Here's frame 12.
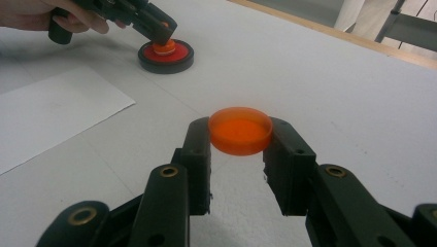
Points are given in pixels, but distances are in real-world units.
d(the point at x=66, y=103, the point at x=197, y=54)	164 mm
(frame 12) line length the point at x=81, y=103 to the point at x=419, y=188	304 mm
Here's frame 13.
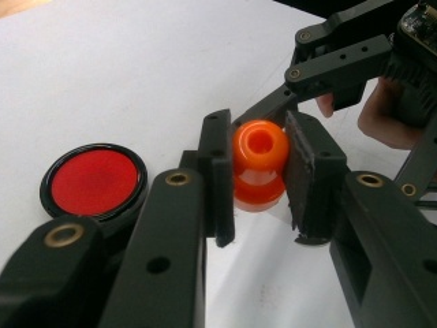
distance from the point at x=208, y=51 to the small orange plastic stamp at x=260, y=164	280 mm
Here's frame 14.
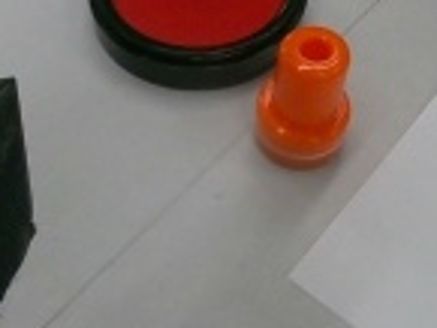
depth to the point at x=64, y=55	205 mm
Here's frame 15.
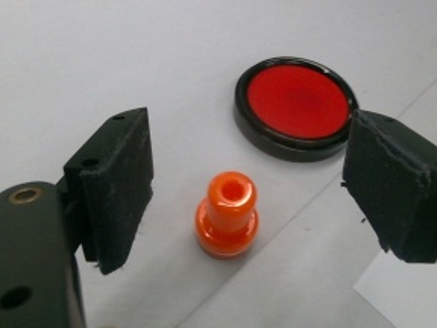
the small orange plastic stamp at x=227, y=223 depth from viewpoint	118 mm
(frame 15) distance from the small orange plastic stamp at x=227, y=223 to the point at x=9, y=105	136 mm
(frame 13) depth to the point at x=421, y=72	128 mm
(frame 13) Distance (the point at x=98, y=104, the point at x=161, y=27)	155 mm
